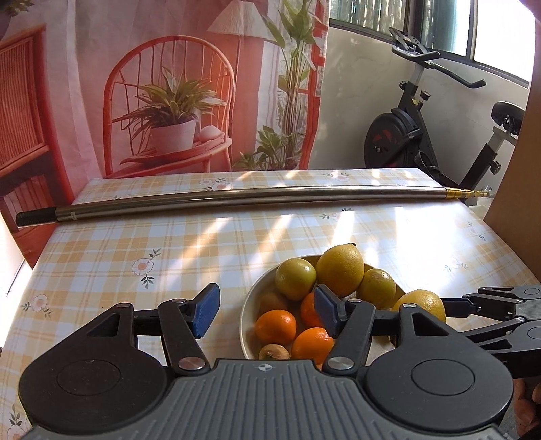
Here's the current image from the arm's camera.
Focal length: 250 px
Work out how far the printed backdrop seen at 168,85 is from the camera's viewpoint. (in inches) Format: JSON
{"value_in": 21}
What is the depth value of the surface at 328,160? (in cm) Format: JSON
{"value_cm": 161}
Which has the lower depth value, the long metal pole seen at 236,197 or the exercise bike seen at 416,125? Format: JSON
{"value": "long metal pole"}
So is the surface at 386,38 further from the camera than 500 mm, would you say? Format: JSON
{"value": true}
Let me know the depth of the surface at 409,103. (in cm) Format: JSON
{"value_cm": 104}
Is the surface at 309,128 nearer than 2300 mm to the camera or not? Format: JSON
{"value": true}
